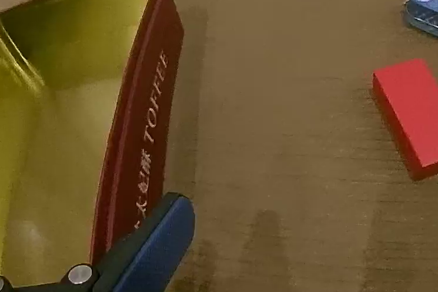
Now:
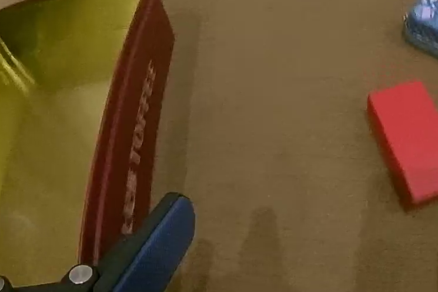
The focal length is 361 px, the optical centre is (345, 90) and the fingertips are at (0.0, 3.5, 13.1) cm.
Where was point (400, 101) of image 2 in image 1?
[404, 77]
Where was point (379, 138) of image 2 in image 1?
[385, 112]
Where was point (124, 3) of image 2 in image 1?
[133, 0]
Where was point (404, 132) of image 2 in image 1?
[408, 104]
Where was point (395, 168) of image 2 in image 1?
[402, 138]
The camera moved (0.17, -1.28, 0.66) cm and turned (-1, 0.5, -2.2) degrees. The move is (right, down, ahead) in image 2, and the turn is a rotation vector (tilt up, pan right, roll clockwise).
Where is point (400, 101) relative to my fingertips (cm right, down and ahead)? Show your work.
Match in image 1: (404, 77)
Lens distortion: small
With the camera's turn undone = (404, 77) rotated by (1, -0.5, 2.2) degrees = (401, 73)
Parallax in y = 73 − 101 = -28 px
Pixels from centre = 73 − 90 = -17 px
Depth = (focal length × move down − pixels from centre × move ahead) / parallax = (361 × (-1.28) − (-17) × 0.66) / (-28) = (-462.08 − (-11.22)) / (-28) = -450.86 / (-28) = 16.1 cm
Right of the camera = (x − centre x) × depth / focal length = (400 − 345) × 16.1 / 361 = 2.5 cm
Down from the camera = (y − centre y) × depth / focal length = (101 − 90) × 16.1 / 361 = 0.5 cm
From the fingertips = (right, down, depth) − fingertips = (2.5, 0.5, 16.1) − (0.0, 3.5, 13.1) = (2.5, -3.0, 3.0) cm
Would closing now pinch that exact spot? no
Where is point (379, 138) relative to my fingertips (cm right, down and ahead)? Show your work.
Match in image 1: (385, 112)
Lens distortion: small
With the camera's turn undone = (385, 112) rotated by (1, -0.5, 2.2) degrees = (381, 107)
Parallax in y = 107 − 138 = -31 px
Pixels from centre = 107 − 90 = 17 px
Depth = (focal length × move down − pixels from centre × move ahead) / parallax = (361 × (-1.28) − 17 × 0.66) / (-31) = (-462.08 − 11.22) / (-31) = -473.3 / (-31) = 15.3 cm
Right of the camera = (x − centre x) × depth / focal length = (379 − 345) × 15.3 / 361 = 1.4 cm
Down from the camera = (y − centre y) × depth / focal length = (138 − 90) × 15.3 / 361 = 2.0 cm
From the fingertips = (right, down, depth) − fingertips = (1.4, 2.0, 15.3) − (0.0, 3.5, 13.1) = (1.4, -1.5, 2.2) cm
Would closing now pinch that exact spot? no
